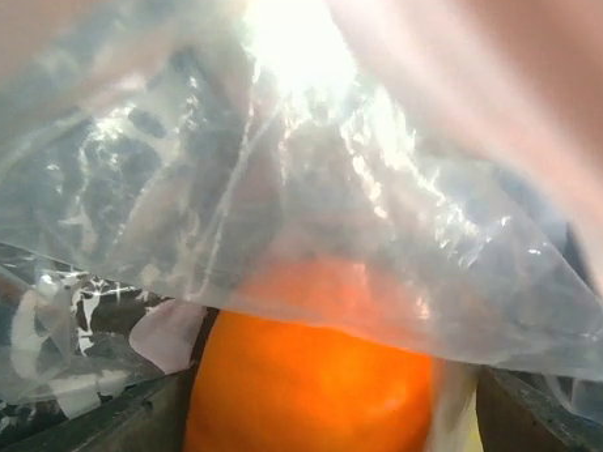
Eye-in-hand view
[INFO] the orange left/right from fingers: 0.5 centimeters left
